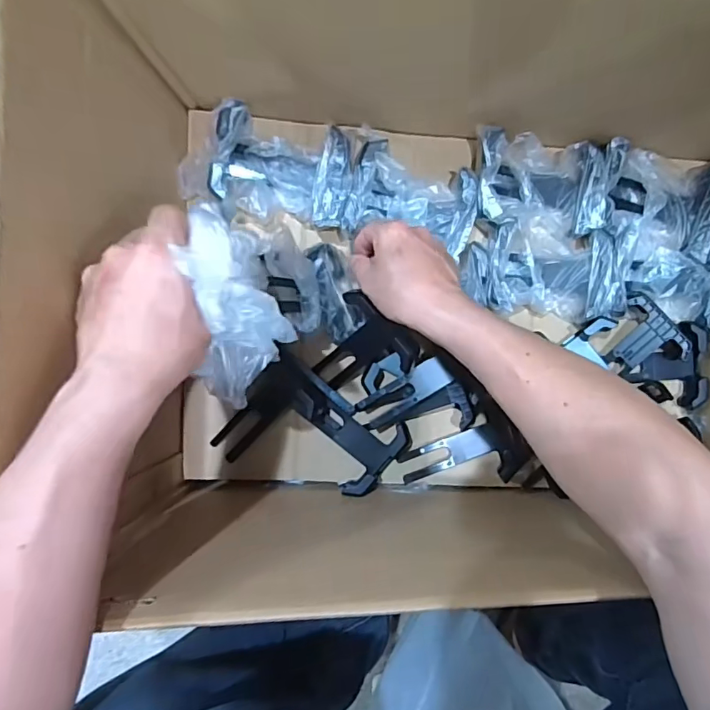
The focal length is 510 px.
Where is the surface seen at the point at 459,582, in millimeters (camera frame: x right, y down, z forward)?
(70, 149, 314)

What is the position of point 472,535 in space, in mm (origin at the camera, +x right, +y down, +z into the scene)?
(99, 149, 397)

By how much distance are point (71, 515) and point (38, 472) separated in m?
0.027

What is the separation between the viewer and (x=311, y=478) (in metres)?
0.545

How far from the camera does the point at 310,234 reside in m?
0.543

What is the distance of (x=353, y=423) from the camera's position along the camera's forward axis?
1.746 feet

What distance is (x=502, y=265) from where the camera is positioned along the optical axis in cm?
49.8

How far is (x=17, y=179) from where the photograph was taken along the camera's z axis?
0.326m

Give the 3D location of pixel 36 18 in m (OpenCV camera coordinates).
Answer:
(-0.171, -0.185, 0.330)

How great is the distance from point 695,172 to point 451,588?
482 millimetres

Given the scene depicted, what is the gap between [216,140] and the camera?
510 mm

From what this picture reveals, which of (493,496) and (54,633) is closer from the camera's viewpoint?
(54,633)

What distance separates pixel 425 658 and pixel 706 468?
377 mm

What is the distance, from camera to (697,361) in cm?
49.6

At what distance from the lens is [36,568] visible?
0.268 meters

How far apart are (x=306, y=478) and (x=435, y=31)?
0.415m

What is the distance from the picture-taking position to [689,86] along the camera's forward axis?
1.266ft

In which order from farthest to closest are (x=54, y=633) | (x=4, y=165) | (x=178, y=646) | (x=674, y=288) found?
(x=674, y=288) → (x=178, y=646) → (x=4, y=165) → (x=54, y=633)

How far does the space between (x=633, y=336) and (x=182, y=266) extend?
427 mm

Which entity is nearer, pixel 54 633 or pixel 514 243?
pixel 54 633

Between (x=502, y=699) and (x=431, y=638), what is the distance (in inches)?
3.73

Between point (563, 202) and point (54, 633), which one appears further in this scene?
point (563, 202)

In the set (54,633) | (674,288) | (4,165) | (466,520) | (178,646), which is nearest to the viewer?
(54,633)
